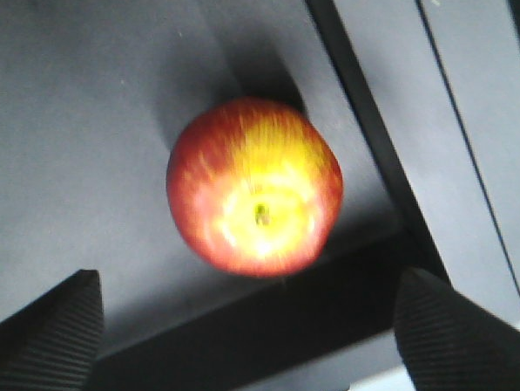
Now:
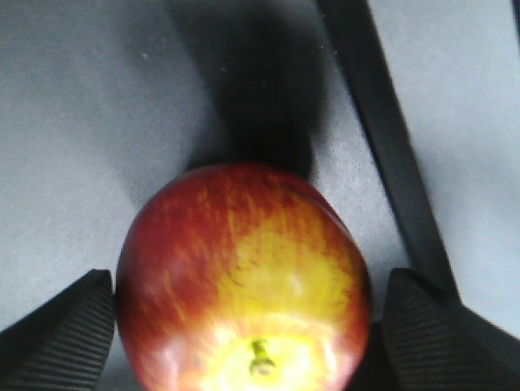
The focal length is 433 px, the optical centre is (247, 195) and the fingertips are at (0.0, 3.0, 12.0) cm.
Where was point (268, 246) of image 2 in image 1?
[265, 134]
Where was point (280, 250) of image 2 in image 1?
[273, 136]
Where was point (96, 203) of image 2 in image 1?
[144, 143]
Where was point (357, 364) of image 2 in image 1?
[328, 221]
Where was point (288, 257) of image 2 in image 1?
[278, 141]
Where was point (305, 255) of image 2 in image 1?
[289, 139]
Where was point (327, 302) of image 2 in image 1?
[305, 169]
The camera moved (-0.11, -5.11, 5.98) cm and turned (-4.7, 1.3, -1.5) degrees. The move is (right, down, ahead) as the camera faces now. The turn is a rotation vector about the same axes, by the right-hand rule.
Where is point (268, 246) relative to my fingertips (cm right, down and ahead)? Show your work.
Match in image 1: (265, 134)
Lens distortion: small
With the camera's turn undone = (265, 134) rotated by (4.7, -1.3, 1.5) degrees = (257, 98)
Shift in y = 98 − 246 = -148 px
Pixels from centre = 98 − 195 = -97 px
Depth = (focal length × move down − pixels from centre × move ahead) ÷ shift = (433 × (-5.11) − (-97) × 5.98) ÷ (-148) = (-2212.63 − (-580.06)) ÷ (-148) = -1632.57 ÷ (-148) = 11.0 cm
Right of the camera = (x − centre x) × depth ÷ focal length = (268 − 247) × 11.0 ÷ 433 = 0.5 cm
Down from the camera = (y − centre y) × depth ÷ focal length = (246 − 195) × 11.0 ÷ 433 = 1.3 cm
Offset = (right, down, depth) − fingertips = (0.5, 1.3, 11.0) − (0.0, 3.0, 12.0) = (0.5, -1.7, -1.0) cm
Between the fingers? no
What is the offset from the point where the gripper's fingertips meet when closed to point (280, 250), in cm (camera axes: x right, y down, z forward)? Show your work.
Match in image 1: (273, 136)
Lens distortion: small
With the camera's turn undone = (273, 136) rotated by (4.7, -1.3, 1.5) degrees = (265, 100)
Shift in y = 100 − 250 = -150 px
Pixels from centre = 100 − 195 = -95 px
Depth = (focal length × move down − pixels from centre × move ahead) ÷ shift = (433 × (-5.11) − (-95) × 5.98) ÷ (-150) = (-2212.63 − (-568.1)) ÷ (-150) = -1644.53 ÷ (-150) = 11.0 cm
Right of the camera = (x − centre x) × depth ÷ focal length = (280 − 247) × 11.0 ÷ 433 = 0.8 cm
Down from the camera = (y − centre y) × depth ÷ focal length = (250 − 195) × 11.0 ÷ 433 = 1.4 cm
Offset = (right, down, depth) − fingertips = (0.8, 1.4, 11.0) − (0.0, 3.0, 12.0) = (0.8, -1.6, -1.0) cm
Between the fingers? no
